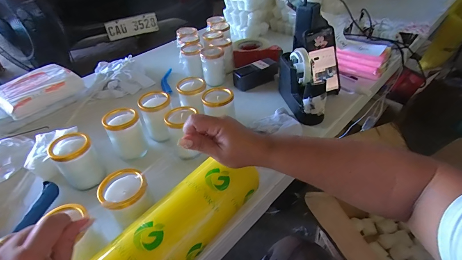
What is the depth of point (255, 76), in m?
0.729
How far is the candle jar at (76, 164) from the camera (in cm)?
48.8
